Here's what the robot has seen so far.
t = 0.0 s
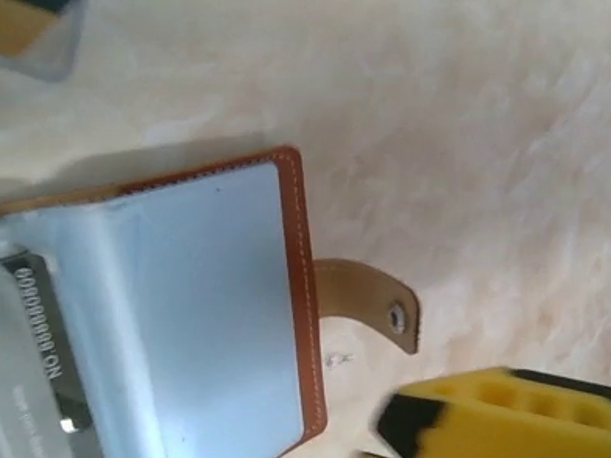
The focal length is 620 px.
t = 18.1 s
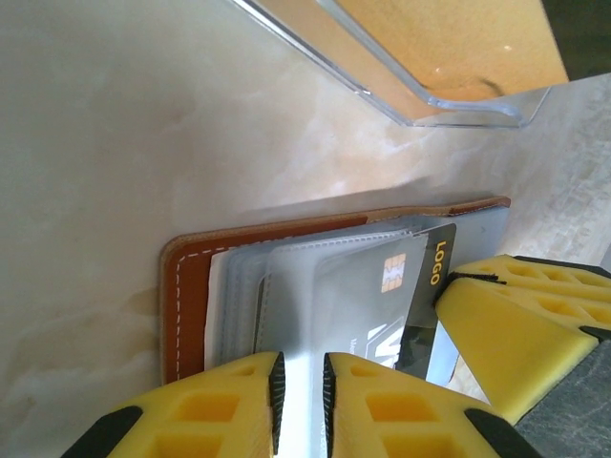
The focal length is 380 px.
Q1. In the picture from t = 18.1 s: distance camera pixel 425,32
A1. 65 millimetres.

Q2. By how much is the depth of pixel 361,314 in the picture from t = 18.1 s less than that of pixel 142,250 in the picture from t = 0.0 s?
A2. 49 millimetres.

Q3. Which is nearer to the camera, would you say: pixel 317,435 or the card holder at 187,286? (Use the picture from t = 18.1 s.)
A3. The card holder at 187,286.

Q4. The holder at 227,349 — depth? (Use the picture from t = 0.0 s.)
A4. 176 millimetres.

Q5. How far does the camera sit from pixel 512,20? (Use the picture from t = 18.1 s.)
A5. 60 millimetres.

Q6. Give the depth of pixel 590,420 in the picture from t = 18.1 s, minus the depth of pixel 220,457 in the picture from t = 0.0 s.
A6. -82 millimetres.

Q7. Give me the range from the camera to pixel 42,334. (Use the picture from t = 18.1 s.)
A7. 64 millimetres.

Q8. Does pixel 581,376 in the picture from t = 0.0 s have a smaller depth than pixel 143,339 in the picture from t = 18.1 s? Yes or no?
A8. No.

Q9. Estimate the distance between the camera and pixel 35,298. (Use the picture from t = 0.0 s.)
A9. 139 millimetres.

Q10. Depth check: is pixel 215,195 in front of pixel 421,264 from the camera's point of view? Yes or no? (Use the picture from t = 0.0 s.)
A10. Yes.

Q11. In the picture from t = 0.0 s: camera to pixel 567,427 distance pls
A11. 139 millimetres.

